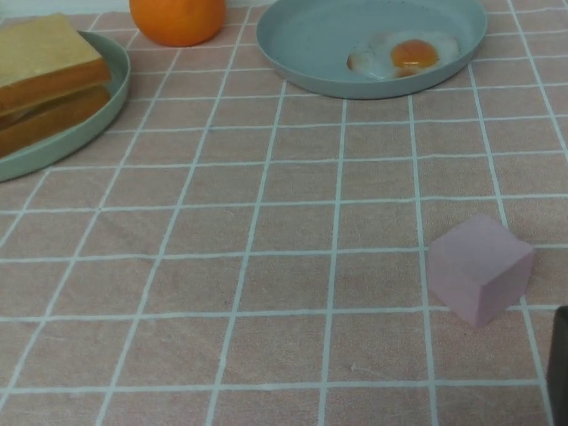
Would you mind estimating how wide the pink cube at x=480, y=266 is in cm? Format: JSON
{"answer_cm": 5.0}

